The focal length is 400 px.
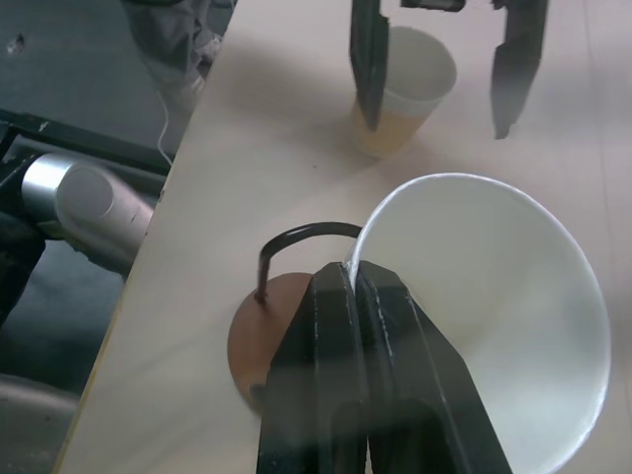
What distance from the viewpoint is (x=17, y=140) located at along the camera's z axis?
3.010 feet

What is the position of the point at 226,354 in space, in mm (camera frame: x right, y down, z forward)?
(-61, 81, 274)

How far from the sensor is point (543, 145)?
15.95 inches

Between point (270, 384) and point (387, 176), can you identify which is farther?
point (387, 176)

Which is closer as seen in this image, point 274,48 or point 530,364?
point 530,364

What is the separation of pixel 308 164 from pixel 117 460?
0.252m

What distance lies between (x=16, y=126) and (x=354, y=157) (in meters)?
0.943

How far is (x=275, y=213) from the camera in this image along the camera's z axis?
320 millimetres

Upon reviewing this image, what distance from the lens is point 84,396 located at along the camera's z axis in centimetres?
25.3

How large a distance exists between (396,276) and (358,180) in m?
0.271

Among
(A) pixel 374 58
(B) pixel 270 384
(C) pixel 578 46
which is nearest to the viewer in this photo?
(B) pixel 270 384

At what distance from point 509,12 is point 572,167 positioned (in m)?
0.257

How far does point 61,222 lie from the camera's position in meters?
0.386

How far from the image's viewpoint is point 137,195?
467 mm

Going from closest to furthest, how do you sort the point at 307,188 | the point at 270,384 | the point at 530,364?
the point at 270,384, the point at 530,364, the point at 307,188

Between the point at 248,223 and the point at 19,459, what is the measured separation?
0.334 meters

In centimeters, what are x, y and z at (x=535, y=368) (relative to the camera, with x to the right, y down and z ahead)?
(6.2, 3.7, 11.3)

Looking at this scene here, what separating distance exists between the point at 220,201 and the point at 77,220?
185 millimetres

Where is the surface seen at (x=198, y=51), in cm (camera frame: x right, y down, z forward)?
(-31.1, -49.1, 105.0)

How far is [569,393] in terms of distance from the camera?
102 millimetres

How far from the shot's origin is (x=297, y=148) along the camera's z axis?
13.64 inches

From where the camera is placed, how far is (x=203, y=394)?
26.3 centimetres
